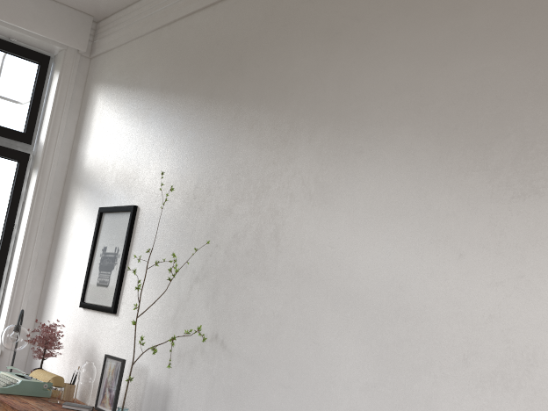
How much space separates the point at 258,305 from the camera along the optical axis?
14.1 feet

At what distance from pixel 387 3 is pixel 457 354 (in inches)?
73.7

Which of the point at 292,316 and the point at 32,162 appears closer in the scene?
the point at 292,316

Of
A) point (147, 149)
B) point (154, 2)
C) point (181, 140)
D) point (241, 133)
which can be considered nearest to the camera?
point (241, 133)

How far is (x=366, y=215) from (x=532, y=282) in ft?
3.36

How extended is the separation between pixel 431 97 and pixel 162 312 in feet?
8.06

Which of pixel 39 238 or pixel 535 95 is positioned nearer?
pixel 535 95

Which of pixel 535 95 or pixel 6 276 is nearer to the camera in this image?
pixel 535 95

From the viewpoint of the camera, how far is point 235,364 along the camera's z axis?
435 centimetres

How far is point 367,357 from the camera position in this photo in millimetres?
3534

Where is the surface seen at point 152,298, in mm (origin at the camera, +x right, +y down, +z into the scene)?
(-828, 632, 5309)

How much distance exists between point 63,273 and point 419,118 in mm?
4041

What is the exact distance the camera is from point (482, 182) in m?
3.24

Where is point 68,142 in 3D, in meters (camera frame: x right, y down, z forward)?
(-1.88, -0.57, 7.18)

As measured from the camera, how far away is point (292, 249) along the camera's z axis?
4.18 metres

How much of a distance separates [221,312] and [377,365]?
4.45 feet

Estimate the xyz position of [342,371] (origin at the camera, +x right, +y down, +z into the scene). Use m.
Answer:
(0.32, 0.78, 3.65)

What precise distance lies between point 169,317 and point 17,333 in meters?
1.54

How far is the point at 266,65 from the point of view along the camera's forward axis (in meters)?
4.83

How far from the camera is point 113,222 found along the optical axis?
607 cm

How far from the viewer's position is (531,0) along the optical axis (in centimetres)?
326

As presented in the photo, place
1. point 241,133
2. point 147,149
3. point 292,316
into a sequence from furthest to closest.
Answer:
point 147,149 > point 241,133 > point 292,316

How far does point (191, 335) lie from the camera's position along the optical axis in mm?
4560
